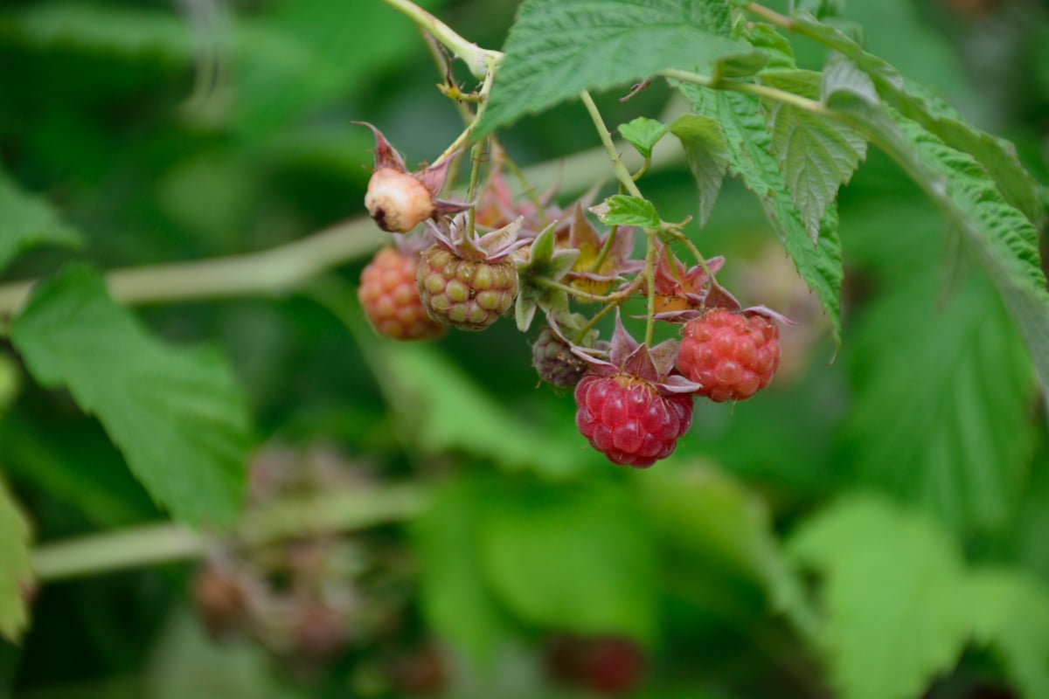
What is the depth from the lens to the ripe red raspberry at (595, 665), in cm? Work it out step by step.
Edge pixels: (546, 661), (645, 665)
Real size parallel to the image plane ≈ 2.6 cm
Size in pixels = √((645 - 546)² + (665 - 661)²) = 99 px
Focal length ≈ 3540 px
Depth = focal length · real size / size in pixels = 3540 · 2.6 / 99 = 93.0 cm
